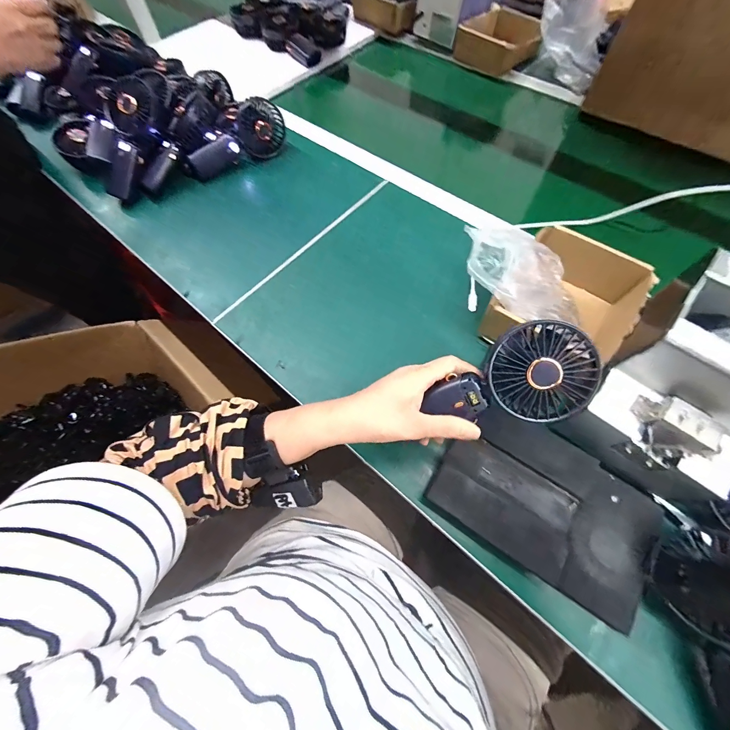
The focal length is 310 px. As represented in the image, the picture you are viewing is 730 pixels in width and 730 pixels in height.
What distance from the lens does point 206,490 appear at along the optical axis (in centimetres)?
28.1

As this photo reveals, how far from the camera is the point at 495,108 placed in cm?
89.1

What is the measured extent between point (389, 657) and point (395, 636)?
2.7 cm

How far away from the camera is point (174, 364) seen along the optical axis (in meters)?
1.067

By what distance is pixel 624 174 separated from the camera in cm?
67.0

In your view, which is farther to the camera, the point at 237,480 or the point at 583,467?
the point at 583,467

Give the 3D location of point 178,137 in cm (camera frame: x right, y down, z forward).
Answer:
(-34.4, -42.1, 57.5)

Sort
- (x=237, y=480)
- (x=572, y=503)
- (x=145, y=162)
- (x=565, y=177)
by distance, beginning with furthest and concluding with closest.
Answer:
(x=565, y=177) > (x=145, y=162) > (x=572, y=503) > (x=237, y=480)

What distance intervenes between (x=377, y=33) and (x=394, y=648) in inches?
49.00

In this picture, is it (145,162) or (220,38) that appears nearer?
(145,162)

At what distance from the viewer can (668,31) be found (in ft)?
1.658

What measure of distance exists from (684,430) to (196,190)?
821 millimetres

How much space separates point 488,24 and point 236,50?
67.3 centimetres

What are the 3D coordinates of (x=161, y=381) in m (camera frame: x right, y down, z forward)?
(-0.612, 0.050, 0.933)

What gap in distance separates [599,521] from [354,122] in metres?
1.207

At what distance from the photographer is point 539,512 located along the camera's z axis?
12.57 inches

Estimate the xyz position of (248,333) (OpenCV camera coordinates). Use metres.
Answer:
(-0.169, -0.045, 0.452)

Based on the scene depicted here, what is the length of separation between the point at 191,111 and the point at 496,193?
0.930m

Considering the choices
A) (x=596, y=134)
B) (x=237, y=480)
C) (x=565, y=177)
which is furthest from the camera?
(x=565, y=177)

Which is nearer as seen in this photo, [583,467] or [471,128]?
[583,467]

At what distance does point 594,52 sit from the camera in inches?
25.52

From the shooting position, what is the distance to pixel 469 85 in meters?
0.878

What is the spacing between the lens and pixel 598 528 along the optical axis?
0.320 metres
